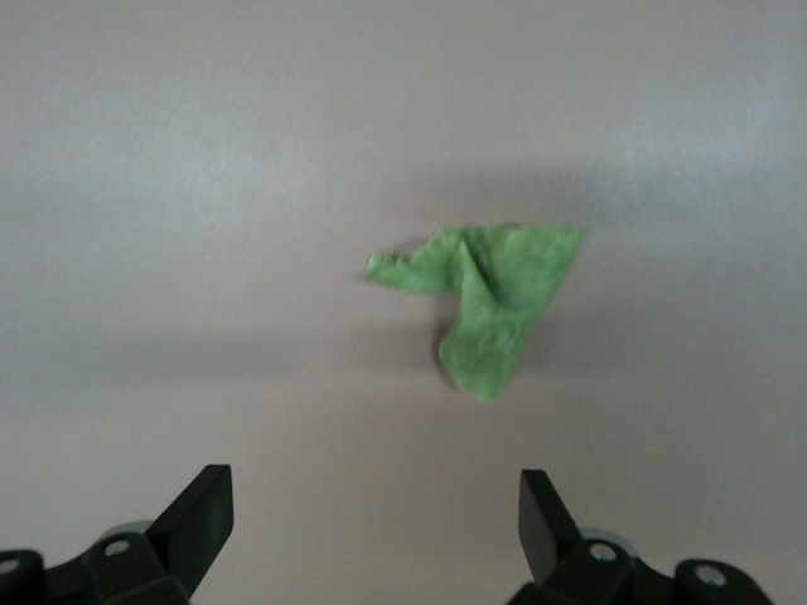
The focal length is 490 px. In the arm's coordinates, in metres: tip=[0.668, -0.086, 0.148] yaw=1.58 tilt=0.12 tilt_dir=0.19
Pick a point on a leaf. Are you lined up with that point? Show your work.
Leaf: pixel (508, 270)
Where the gripper would land: (386, 357)
Offset right in the image ≈ 0.073 m
Offset up in the image ≈ 0.057 m
Image right, in the arm's axes = (cos(yaw), sin(yaw)) = (cos(1.58), sin(1.58)) = (-0.009, 1.000)
Image up, in the arm's axes = (-sin(yaw), cos(yaw)) = (-1.000, -0.009)
Move = offset right · image right + offset up · image up = 0.073 · (-0.009, 1.000) + 0.057 · (-1.000, -0.009) = (-0.058, 0.072) m
Target = tip + move = (0.668, -0.086) + (-0.058, 0.072) = (0.610, -0.014) m
Length of the move = √((-0.058)² + 0.072²) = 0.092 m
Lined up (within 0.02 m)? 0.092 ≥ 0.02, so no
